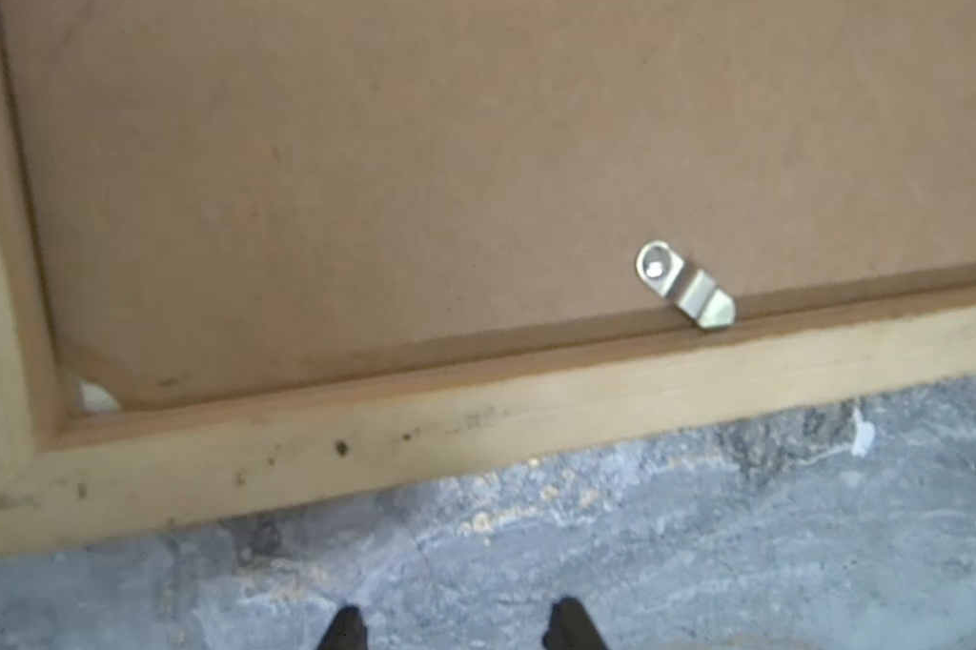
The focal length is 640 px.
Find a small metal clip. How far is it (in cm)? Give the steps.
Position in the image: (681, 284)
Endpoints: (640, 251), (732, 322)
Apparent size = sqrt((732 - 640)^2 + (322 - 251)^2) = 116 px
Real size: about 2.3 cm
Depth = focal length * real size / apparent size = 640 * 2.3 / 116 = 12.7 cm
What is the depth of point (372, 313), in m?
0.109
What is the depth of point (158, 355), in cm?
10.2
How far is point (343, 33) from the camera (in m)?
0.101
